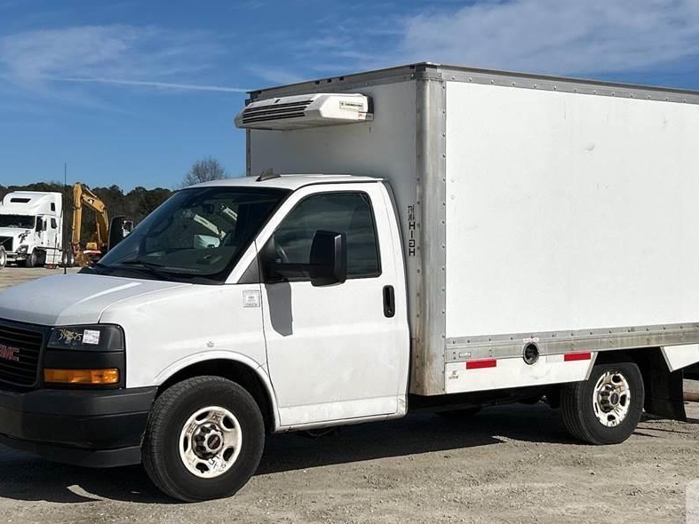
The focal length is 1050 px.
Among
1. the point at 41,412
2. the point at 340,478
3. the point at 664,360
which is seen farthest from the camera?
the point at 664,360

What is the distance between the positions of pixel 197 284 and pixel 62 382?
3.44ft

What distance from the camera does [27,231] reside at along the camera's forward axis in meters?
45.7

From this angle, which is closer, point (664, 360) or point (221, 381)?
point (221, 381)

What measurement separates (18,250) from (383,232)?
40245 mm

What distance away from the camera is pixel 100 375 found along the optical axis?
6.52m

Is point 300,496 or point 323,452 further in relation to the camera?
point 323,452

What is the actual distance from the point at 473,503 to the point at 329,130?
10.4 ft

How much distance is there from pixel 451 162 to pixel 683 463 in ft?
10.2

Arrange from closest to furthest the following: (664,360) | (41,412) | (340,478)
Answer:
(41,412) → (340,478) → (664,360)

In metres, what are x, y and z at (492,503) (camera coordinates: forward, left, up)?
(7.07, -0.97, -1.63)

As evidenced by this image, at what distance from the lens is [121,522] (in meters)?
6.51

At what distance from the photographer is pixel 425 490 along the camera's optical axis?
7.41 meters

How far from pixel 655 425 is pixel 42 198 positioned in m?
41.1

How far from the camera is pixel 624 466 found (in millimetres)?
8217

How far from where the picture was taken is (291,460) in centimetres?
830

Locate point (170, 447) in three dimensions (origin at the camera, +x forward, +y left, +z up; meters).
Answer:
(6.72, 1.13, -1.18)

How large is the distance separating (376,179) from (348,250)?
62 centimetres

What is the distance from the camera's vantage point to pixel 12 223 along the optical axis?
46359 mm

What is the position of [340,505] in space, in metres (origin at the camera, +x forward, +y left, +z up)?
(6.97, 0.06, -1.62)

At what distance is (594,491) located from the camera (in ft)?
24.3

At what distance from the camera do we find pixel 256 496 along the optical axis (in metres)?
7.15

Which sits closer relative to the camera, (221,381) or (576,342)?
(221,381)
